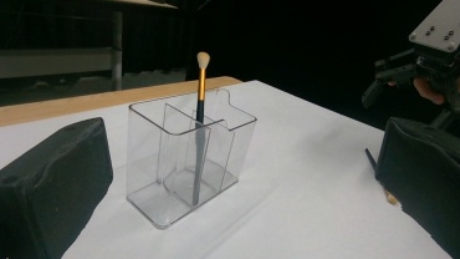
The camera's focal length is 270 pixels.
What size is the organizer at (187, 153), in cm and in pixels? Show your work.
True size ≈ 12.4 cm
Opposite edges: (191, 94), (191, 212)
Size in the image = 212 − 94 = 118 px
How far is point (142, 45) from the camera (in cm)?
247.2
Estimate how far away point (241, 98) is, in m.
0.62
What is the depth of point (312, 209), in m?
0.32
